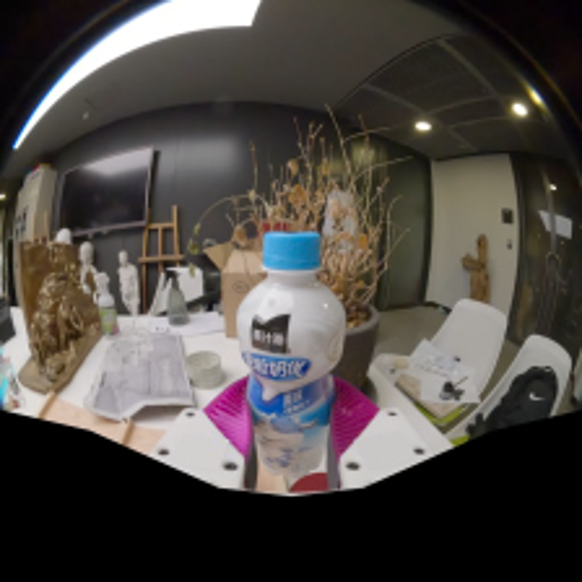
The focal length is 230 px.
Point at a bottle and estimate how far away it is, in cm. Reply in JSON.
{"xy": [292, 328], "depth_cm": 8.7}
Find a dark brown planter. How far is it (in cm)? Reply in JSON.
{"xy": [359, 349], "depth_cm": 31.1}
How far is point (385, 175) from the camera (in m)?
2.790
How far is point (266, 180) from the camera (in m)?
2.264
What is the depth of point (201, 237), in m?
2.192
